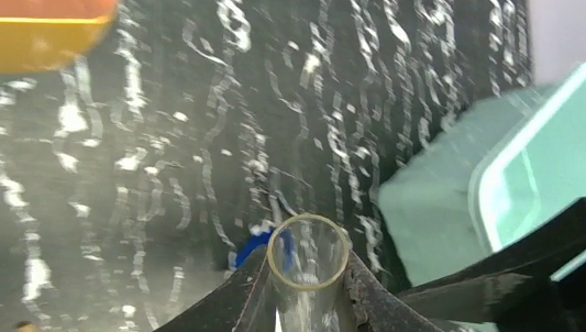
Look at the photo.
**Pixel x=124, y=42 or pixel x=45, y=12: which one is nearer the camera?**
pixel x=45, y=12

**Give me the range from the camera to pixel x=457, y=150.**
approx. 0.495 m

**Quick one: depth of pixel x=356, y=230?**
approx. 0.498 m

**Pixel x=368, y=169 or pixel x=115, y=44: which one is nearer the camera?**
pixel x=115, y=44

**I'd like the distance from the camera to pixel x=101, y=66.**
approx. 0.349 m

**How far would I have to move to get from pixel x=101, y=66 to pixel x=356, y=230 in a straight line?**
approx. 0.288 m

